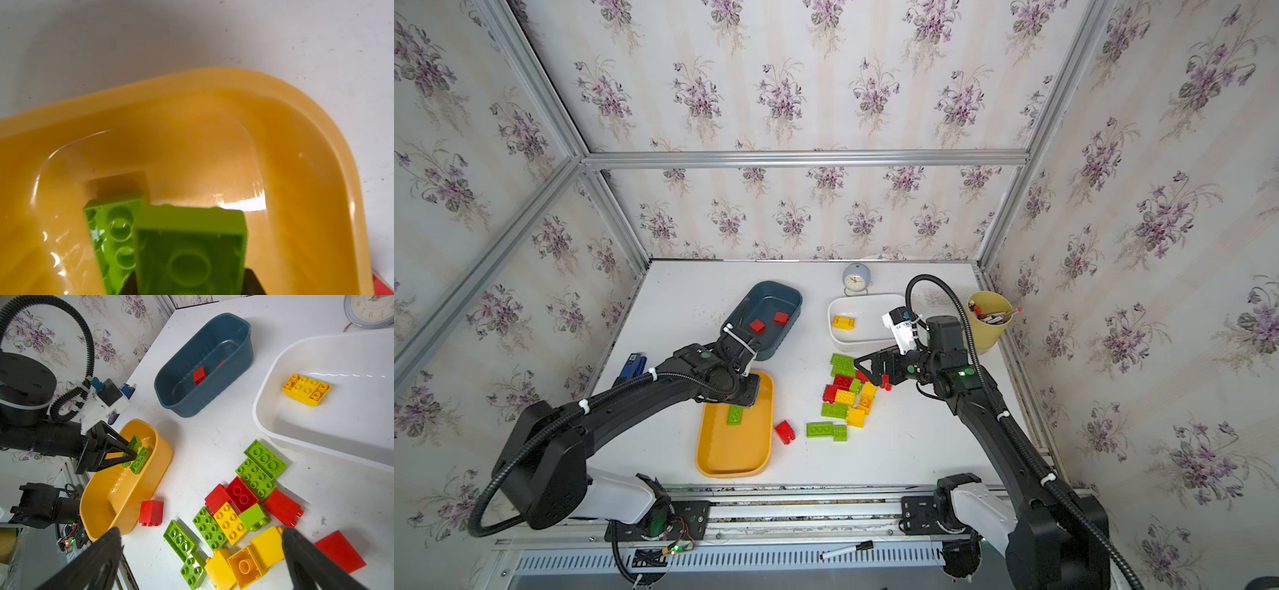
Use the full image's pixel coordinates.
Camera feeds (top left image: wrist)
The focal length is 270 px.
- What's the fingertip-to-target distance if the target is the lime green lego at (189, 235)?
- ~1.2 inches
